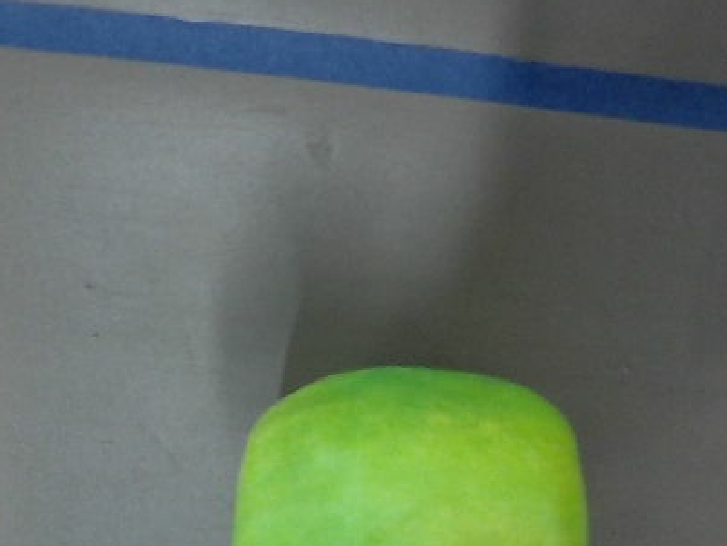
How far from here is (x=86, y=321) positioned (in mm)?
203

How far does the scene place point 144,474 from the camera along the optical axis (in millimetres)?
215

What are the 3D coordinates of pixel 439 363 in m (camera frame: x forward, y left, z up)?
(0.204, -0.019, -0.022)

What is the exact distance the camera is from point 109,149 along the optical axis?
0.192m

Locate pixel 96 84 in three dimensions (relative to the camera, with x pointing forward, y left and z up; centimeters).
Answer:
(18.8, 5.9, 4.2)

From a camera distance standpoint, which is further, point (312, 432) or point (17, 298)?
point (17, 298)

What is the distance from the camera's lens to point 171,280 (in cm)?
20.0

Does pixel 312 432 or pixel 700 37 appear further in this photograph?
pixel 700 37

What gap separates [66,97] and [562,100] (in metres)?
0.110

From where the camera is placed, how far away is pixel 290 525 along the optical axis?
0.491ft

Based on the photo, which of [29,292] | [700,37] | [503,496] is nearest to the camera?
[503,496]

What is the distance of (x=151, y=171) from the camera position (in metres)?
0.193

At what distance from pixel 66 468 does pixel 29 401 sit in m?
0.020

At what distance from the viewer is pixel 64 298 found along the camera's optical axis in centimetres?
20.2

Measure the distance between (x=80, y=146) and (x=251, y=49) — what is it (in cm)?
4.5

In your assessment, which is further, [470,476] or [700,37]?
[700,37]

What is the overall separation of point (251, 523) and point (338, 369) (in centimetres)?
5.7

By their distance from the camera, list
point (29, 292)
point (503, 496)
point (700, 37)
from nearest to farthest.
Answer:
point (503, 496)
point (700, 37)
point (29, 292)

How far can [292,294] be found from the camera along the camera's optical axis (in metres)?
0.200

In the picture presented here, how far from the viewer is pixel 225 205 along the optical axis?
19.5cm

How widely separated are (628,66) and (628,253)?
43mm

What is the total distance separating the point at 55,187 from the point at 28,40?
3.2 cm

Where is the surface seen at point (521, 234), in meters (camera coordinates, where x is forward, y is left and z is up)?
(0.195, -0.037, 0.009)
